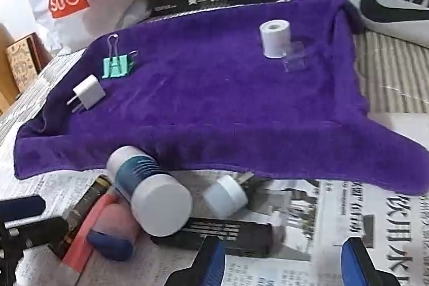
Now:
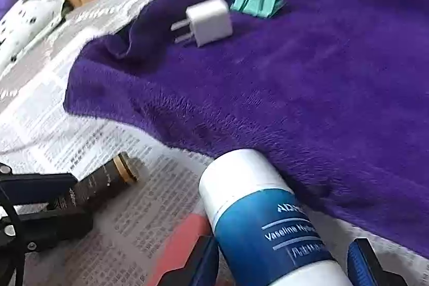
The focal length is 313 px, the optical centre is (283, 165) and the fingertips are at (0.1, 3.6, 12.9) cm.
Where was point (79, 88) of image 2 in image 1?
[22, 160]
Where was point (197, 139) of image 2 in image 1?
[93, 160]
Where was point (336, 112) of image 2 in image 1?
[170, 115]
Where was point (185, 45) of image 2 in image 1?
[80, 112]
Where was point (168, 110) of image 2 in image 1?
[75, 147]
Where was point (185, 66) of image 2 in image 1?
[82, 126]
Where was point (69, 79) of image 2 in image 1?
[13, 157]
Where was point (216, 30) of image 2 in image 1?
[95, 96]
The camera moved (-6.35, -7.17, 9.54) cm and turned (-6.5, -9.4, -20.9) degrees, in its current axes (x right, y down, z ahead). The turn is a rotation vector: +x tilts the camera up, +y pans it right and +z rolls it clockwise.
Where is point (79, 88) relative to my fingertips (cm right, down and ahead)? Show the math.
Same point in image 1: (22, 160)
Lens distortion: too large to triangulate
Estimated depth ≈ 17.9 cm
Right of the camera ≈ -14.1 cm
Down from the camera ≈ -5.3 cm
Offset = (right, down, depth) - fingertips = (-14.1, -5.3, 17.9) - (0.1, 3.6, 12.9) = (-14.2, -8.9, 5.0) cm
Between the fingers? no
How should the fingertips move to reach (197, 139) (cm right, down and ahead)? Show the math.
Same point in image 1: (93, 160)
Lens distortion: too large to triangulate
Estimated depth ≈ 15.0 cm
Right of the camera = (x - centre x) * depth / focal length = (197 - 283) * 15.0 / 313 = -4.1 cm
Down from the camera = (y - centre y) * depth / focal length = (139 - 165) * 15.0 / 313 = -1.2 cm
Offset = (right, down, depth) - fingertips = (-4.1, -1.2, 15.0) - (0.1, 3.6, 12.9) = (-4.2, -4.8, 2.1) cm
Between the fingers? no
